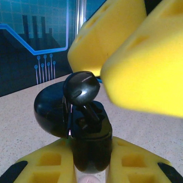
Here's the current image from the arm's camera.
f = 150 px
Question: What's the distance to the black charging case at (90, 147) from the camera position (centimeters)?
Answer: 6.6

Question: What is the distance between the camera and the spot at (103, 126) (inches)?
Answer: 2.8

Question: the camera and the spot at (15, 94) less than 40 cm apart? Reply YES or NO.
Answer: NO

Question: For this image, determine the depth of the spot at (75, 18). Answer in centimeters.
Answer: 78.3

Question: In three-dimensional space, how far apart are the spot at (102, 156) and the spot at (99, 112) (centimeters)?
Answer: 2.4

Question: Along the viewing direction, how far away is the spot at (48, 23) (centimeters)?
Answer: 65.7

